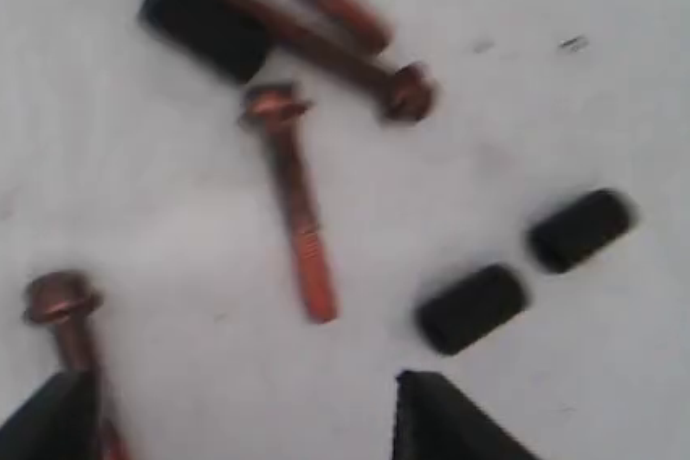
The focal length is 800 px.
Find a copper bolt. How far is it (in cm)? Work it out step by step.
Location: (274, 107)
Opposite edges: (274, 84), (301, 296)
Size in the image = sqrt((301 - 274)^2 + (296 - 84)^2) = 214 px
True size: about 6.5 cm
Distance from the camera = focal length * true size / size in the image = 800 * 6.5 / 214 = 24.3 cm
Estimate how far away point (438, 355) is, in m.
0.26
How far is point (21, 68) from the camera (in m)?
0.21
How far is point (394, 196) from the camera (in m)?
0.26
